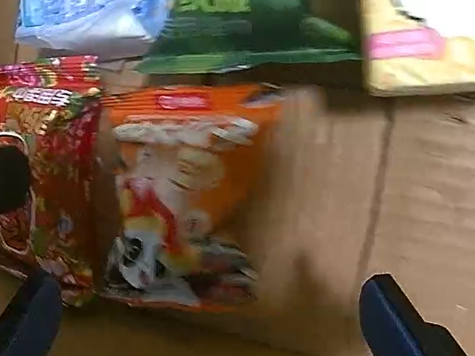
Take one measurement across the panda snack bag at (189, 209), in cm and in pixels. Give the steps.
Real size ≈ 8.4 cm
Opposite edges: (188, 308), (192, 87)
Size in pixels = √((192 - 188)² + (308 - 87)²) = 221 px
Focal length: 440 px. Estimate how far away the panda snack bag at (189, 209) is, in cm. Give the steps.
Distance = focal length × real size / size in pixels = 440 × 8.4 / 221 = 16.7 cm
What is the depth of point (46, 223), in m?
0.185
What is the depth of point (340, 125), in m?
0.169
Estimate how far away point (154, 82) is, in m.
0.199
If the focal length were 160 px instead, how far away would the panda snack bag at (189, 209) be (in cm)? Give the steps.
Distance = focal length × real size / size in pixels = 160 × 8.4 / 221 = 6.1 cm
